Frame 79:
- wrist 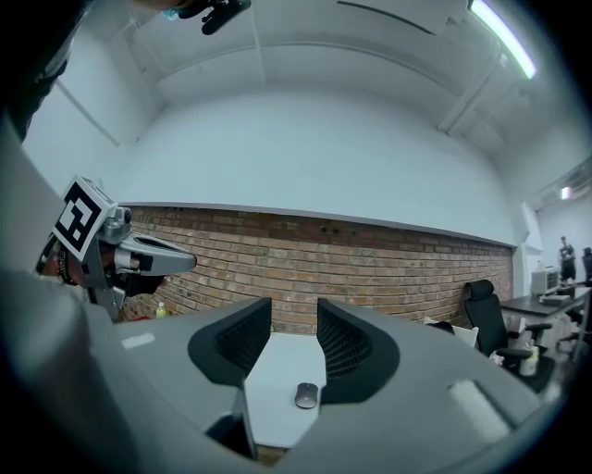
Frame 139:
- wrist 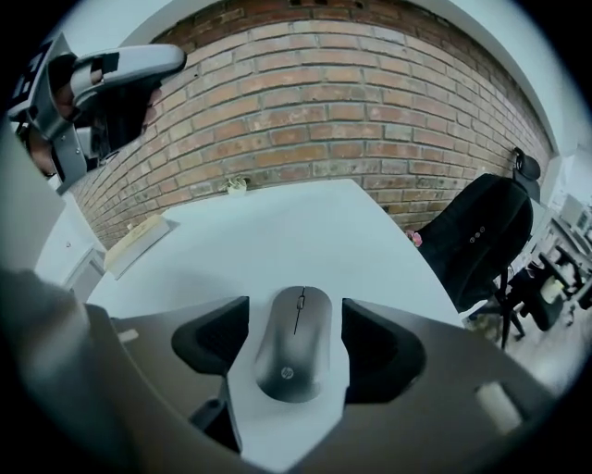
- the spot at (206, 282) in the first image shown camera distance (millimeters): 765
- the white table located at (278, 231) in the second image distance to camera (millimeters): 266
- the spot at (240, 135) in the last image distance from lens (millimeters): 373
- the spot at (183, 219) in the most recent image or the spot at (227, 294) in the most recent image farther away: spot at (183, 219) in the most recent image
